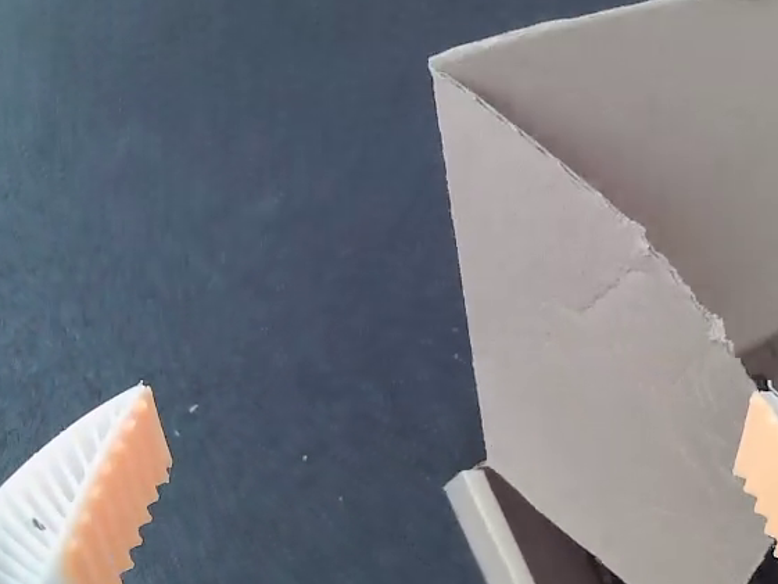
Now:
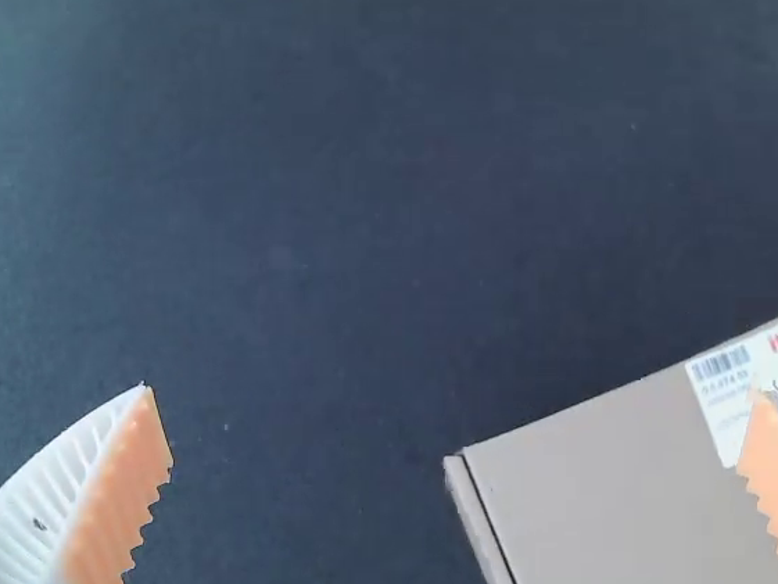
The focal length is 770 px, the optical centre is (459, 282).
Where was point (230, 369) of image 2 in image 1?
[202, 341]
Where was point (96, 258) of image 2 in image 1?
[47, 204]
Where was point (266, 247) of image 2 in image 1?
[248, 196]
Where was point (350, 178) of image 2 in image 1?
[348, 118]
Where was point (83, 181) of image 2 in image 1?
[37, 114]
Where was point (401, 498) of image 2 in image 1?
[405, 501]
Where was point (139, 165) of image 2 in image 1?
[101, 97]
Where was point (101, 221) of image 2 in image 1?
[55, 160]
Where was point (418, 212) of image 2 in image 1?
[427, 162]
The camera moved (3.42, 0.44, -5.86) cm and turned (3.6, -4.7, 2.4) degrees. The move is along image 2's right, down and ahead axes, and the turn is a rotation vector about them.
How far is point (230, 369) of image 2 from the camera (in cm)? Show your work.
Same point in image 1: (202, 341)
Lens distortion: too large to triangulate
Estimated depth ≈ 37.5 cm
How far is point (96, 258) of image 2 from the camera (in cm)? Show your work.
Same point in image 1: (47, 204)
Lens distortion: too large to triangulate
Estimated depth ≈ 39.9 cm
